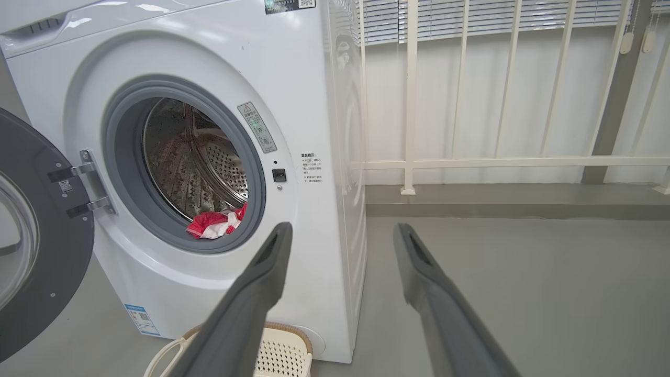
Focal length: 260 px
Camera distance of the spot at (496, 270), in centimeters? Around 81.1 cm
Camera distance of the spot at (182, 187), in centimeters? Around 71.1 cm
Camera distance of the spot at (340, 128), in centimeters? Around 42.0 cm
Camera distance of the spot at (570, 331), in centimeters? Around 58.5 cm
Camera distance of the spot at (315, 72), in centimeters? Around 33.7 cm
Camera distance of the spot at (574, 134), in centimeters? Around 110.4 cm
